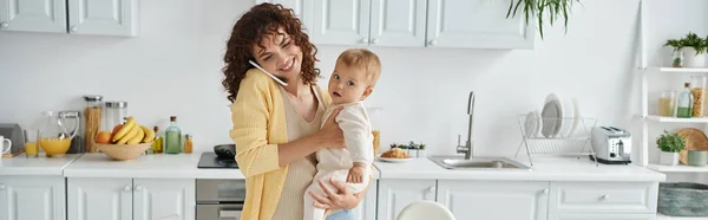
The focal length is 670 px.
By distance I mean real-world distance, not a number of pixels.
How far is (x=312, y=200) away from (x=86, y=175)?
1601 millimetres

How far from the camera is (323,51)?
11.5 ft

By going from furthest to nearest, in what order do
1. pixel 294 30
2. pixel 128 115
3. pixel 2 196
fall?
1. pixel 128 115
2. pixel 2 196
3. pixel 294 30

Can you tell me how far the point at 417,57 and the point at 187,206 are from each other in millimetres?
1431

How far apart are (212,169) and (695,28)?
2753mm

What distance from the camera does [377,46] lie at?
349 centimetres

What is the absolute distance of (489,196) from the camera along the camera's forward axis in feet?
10.3

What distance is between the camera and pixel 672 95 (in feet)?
12.1

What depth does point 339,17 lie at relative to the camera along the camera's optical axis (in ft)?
10.4

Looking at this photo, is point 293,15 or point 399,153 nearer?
point 293,15

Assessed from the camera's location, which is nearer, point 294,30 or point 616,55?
point 294,30

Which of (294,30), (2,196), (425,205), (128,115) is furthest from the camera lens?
(128,115)

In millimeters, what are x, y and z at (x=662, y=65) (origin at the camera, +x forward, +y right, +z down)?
(3770, 1724, -247)

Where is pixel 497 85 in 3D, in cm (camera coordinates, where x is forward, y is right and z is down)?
(369, 78, -13)

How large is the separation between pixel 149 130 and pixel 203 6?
2.27ft

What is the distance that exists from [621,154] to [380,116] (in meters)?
1.26

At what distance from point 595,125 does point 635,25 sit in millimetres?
600

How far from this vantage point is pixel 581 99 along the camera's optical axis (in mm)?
3764

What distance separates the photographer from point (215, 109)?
3502mm

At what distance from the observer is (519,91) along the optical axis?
371cm

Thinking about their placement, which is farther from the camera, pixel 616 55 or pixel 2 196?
pixel 616 55

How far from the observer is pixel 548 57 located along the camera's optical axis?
3.71 meters

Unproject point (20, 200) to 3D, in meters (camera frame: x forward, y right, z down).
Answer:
(2.93, -1.45, 0.39)
